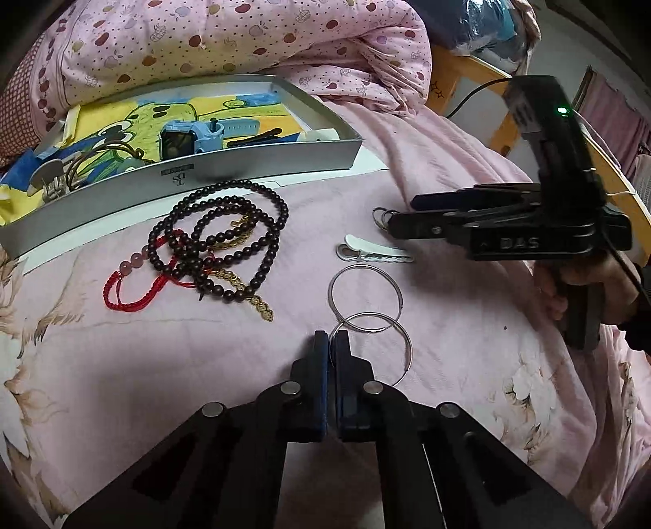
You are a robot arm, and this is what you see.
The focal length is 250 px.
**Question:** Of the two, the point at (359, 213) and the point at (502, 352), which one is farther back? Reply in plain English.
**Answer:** Of the point at (359, 213) and the point at (502, 352), the camera is farther from the point at (359, 213).

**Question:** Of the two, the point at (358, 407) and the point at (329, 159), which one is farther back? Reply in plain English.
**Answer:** Of the point at (358, 407) and the point at (329, 159), the camera is farther from the point at (329, 159).

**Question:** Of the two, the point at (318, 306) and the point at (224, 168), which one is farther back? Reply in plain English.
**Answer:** Of the point at (318, 306) and the point at (224, 168), the camera is farther from the point at (224, 168).

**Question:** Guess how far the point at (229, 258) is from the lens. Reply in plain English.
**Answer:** Relative to the camera, the point at (229, 258) sits at a depth of 13.1 centimetres.

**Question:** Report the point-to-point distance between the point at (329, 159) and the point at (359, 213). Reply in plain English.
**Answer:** distance from the point at (329, 159) to the point at (359, 213) is roughly 6.3 centimetres

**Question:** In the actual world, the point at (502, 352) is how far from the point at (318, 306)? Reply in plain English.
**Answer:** The straight-line distance between the point at (502, 352) and the point at (318, 306) is 13.4 centimetres.

